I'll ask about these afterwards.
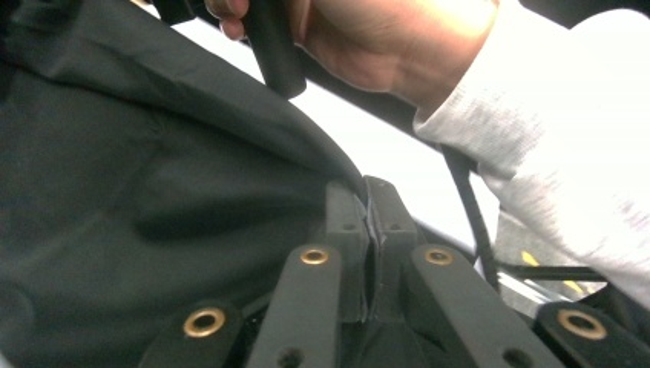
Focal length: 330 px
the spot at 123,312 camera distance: 16.4 centimeters
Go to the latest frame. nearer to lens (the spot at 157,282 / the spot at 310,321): The spot at 310,321
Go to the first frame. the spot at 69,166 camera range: 17.7 centimeters
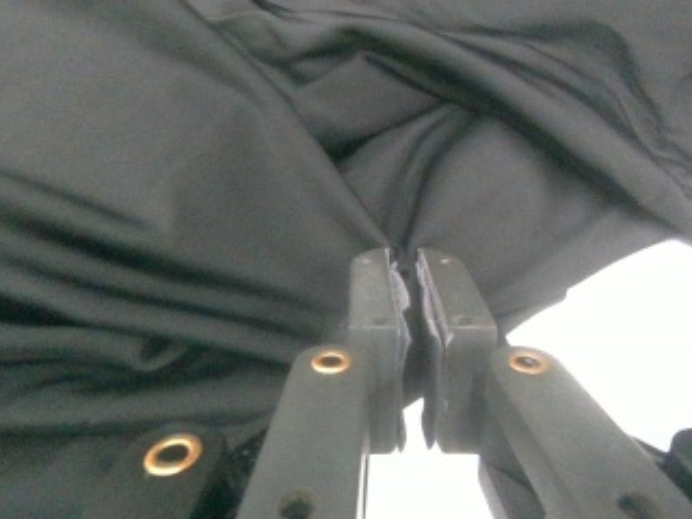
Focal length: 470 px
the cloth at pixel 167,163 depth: 13.7 centimeters
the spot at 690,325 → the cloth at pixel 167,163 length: 17.0 centimeters
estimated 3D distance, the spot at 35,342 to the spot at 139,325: 2.5 centimeters
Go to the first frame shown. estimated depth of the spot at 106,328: 16.3 centimeters
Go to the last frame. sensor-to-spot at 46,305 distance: 12.9 centimeters
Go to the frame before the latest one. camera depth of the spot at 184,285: 16.5 centimeters
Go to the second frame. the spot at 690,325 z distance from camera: 14.7 centimeters
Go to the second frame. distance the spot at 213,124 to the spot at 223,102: 0.7 centimeters
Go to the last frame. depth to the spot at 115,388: 13.1 centimeters
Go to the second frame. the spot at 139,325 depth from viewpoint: 13.2 centimeters
